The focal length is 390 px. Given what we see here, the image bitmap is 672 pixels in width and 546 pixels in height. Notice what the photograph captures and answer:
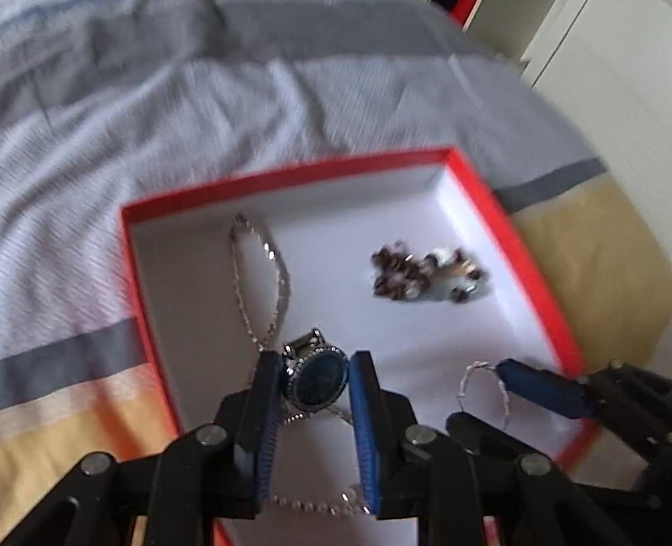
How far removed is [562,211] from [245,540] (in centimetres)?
33.8

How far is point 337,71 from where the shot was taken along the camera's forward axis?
30.3 centimetres

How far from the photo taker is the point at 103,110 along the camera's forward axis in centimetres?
21.3

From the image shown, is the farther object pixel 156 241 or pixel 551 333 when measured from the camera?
pixel 551 333

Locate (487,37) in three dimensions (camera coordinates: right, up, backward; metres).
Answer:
(0.606, 0.907, -1.209)

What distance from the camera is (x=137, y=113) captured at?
0.714 feet

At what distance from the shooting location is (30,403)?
0.419ft

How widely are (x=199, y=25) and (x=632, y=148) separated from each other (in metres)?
1.076

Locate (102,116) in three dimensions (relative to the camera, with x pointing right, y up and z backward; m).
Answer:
(-0.158, 0.106, -0.210)

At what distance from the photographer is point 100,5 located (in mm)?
289

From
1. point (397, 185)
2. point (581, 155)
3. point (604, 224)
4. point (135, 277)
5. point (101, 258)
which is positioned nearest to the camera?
point (135, 277)

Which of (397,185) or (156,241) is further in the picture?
(397,185)

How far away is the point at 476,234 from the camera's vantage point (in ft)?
0.787

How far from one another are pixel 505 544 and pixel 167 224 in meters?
0.183

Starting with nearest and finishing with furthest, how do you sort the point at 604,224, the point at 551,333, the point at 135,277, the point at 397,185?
1. the point at 135,277
2. the point at 551,333
3. the point at 397,185
4. the point at 604,224

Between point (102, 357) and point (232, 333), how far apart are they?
65mm

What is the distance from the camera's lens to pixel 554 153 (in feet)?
1.126

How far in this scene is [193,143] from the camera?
221 mm

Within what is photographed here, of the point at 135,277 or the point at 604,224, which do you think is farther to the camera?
the point at 604,224

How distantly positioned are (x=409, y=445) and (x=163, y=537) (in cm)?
5.3

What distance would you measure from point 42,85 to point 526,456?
1.192 feet

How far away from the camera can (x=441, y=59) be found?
0.374m

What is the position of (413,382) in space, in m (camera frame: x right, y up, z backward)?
(0.041, -0.058, -0.196)
